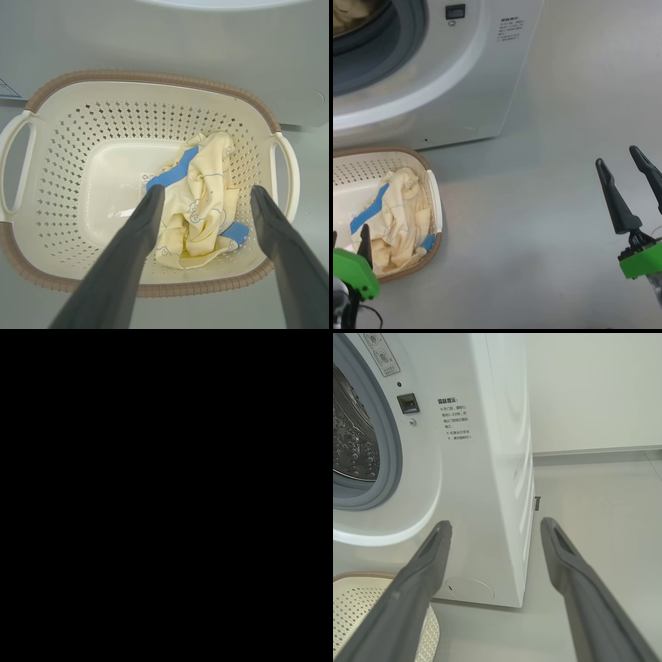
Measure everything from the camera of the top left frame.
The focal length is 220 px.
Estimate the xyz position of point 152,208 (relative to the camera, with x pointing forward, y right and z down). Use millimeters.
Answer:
(95, -5, 18)

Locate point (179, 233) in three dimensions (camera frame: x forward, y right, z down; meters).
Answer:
(0.318, 0.022, 0.096)

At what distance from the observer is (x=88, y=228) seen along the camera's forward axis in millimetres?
387

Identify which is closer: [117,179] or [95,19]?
[95,19]

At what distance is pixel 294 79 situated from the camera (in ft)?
0.872

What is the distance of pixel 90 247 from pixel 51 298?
0.314 feet

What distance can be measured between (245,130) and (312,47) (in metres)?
0.131

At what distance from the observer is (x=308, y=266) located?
0.194 ft

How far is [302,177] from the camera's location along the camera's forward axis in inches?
15.73

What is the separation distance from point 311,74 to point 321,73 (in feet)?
0.038

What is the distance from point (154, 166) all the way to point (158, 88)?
14.9cm

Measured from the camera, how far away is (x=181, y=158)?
0.391 meters

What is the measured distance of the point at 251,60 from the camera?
9.55 inches

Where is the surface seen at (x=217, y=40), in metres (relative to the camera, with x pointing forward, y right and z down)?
(0.221, 0.053, -0.127)

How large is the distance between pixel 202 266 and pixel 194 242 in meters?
0.041

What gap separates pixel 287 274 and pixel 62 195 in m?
0.335

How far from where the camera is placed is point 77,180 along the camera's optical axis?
38.5 centimetres

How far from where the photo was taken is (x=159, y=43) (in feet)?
0.781

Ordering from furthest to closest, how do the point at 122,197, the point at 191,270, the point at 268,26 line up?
the point at 122,197, the point at 191,270, the point at 268,26

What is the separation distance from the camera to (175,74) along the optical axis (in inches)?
11.16

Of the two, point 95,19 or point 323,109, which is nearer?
point 95,19

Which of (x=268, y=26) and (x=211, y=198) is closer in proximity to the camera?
(x=268, y=26)

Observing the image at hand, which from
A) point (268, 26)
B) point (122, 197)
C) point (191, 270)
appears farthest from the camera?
point (122, 197)
